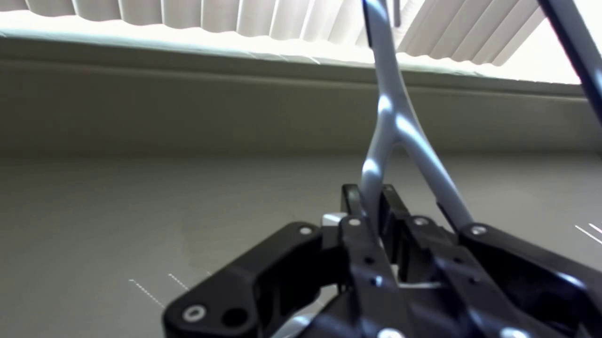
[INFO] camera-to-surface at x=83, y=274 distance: 0.206 m
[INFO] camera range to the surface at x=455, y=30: 0.250 m
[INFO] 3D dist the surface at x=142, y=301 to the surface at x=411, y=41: 0.247 m
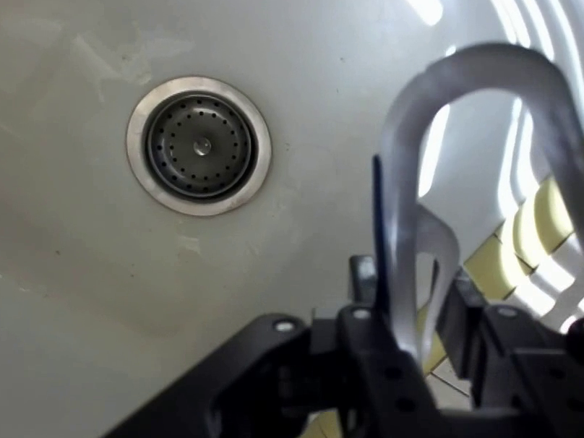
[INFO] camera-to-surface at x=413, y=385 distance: 0.093 m
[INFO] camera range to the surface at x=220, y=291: 0.450 m
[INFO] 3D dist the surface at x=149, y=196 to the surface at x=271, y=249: 0.106 m
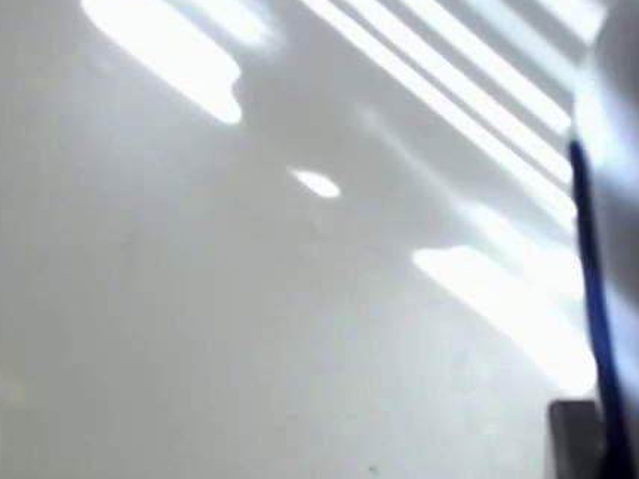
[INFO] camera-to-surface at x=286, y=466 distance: 0.323 m
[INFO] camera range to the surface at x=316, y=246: 0.317 m
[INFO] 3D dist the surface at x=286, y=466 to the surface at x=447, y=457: 0.048 m
